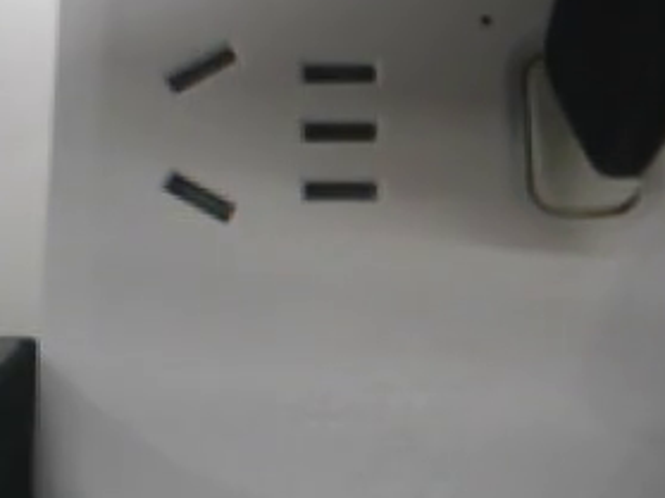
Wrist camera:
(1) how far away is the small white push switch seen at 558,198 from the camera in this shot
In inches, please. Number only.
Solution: 4.2
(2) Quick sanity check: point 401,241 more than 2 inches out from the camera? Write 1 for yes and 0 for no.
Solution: 1
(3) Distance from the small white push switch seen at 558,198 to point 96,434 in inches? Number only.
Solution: 1.8
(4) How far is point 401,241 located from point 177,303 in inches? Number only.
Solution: 0.8
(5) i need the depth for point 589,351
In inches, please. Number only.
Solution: 4.1
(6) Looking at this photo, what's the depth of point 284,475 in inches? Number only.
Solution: 4.0
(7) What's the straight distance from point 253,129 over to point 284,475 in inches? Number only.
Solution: 1.2
